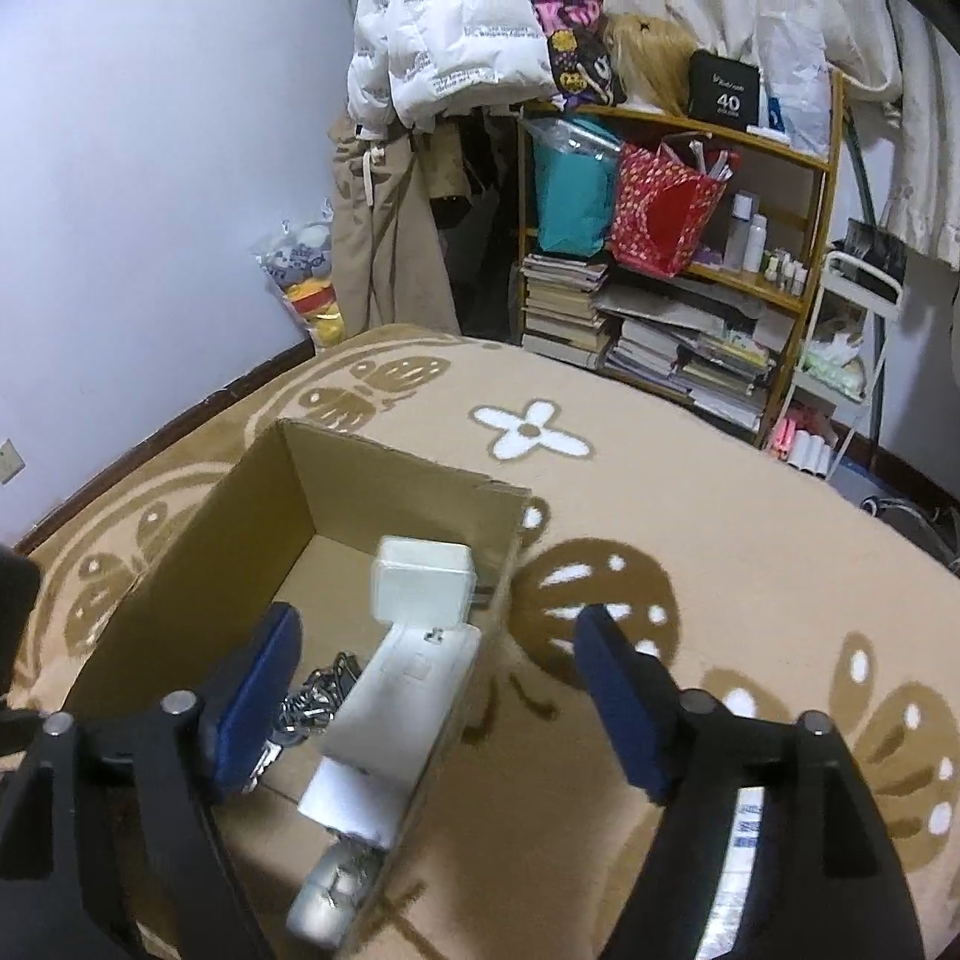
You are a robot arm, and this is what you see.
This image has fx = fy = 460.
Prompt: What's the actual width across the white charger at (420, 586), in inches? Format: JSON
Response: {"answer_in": 2.1}

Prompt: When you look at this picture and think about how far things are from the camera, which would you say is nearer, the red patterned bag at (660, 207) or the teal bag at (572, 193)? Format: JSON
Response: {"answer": "red patterned bag"}

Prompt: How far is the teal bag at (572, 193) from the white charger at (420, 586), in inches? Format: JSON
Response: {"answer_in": 34.8}

